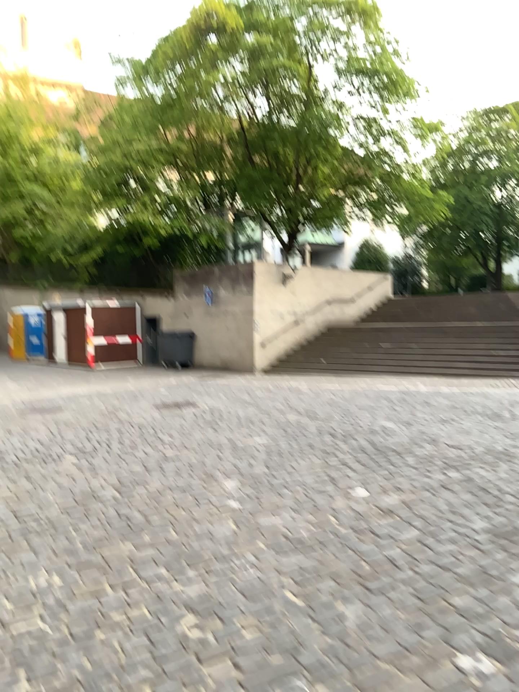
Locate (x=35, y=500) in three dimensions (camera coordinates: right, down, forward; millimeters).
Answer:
(-1827, 1265, 4684)

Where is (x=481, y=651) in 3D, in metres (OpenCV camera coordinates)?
(0.92, 1.29, 2.42)

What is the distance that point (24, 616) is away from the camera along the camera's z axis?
2838mm

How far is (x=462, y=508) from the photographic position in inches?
161

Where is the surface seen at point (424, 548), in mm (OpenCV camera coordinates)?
(979, 1223, 3453)

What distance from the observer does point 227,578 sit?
10.3 ft

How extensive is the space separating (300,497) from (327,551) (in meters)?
1.03

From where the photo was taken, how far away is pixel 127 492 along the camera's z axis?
4781 millimetres

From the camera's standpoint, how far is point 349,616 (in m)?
2.74

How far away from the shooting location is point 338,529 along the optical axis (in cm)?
380

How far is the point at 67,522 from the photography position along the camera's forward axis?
4156 millimetres

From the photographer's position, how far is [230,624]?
8.82 feet

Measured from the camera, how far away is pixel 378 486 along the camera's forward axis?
4.71 meters

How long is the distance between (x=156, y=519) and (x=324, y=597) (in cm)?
162
